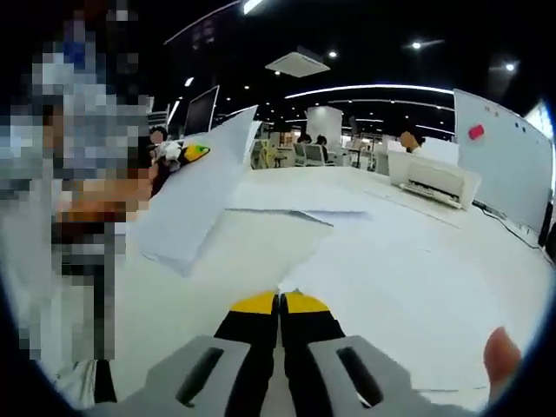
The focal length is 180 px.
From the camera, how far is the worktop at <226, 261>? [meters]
Maybe 0.175 m.

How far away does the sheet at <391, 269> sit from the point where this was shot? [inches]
I'd say 6.4 in.

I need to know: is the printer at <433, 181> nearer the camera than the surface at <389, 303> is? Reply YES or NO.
NO

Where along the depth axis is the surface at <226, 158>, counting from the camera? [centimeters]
About 28.1 cm from the camera.

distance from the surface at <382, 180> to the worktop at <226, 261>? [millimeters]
Approximately 811 mm.

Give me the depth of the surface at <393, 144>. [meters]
2.456 m or so.

